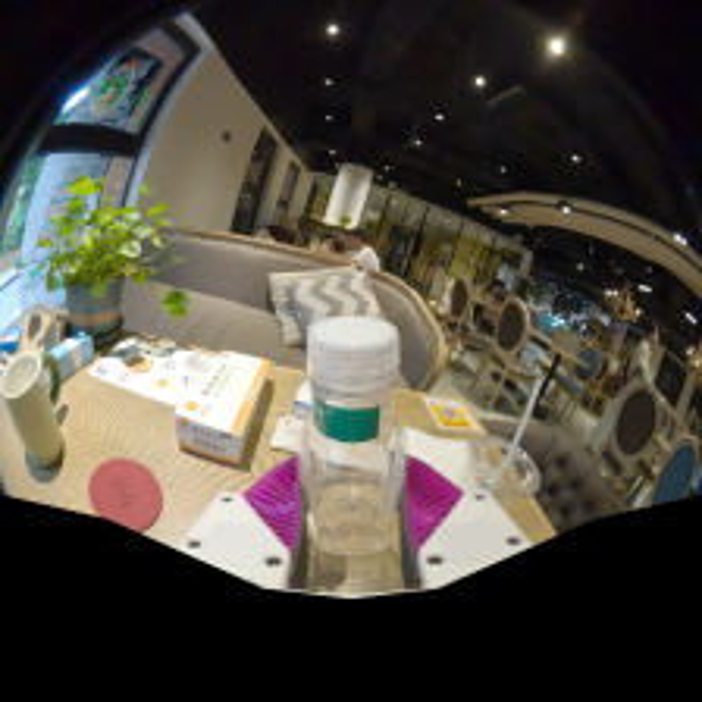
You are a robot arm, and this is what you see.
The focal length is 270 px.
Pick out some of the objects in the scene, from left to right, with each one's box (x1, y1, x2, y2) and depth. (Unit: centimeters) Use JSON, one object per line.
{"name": "grey sofa", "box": [122, 229, 445, 389], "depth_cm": 123.6}
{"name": "white orange box", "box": [176, 351, 273, 467], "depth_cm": 24.1}
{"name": "zigzag patterned pillow", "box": [270, 266, 357, 348], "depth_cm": 119.6}
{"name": "zigzag patterned pillow", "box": [285, 273, 385, 338], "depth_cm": 115.0}
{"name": "yellow square card", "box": [423, 398, 479, 429], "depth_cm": 49.1}
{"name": "round back chair", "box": [426, 266, 448, 304], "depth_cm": 358.8}
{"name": "round back chair", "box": [448, 276, 473, 323], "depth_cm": 262.5}
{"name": "clear plastic cup", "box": [467, 436, 542, 498], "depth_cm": 22.7}
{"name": "round back chair", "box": [492, 298, 530, 364], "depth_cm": 199.4}

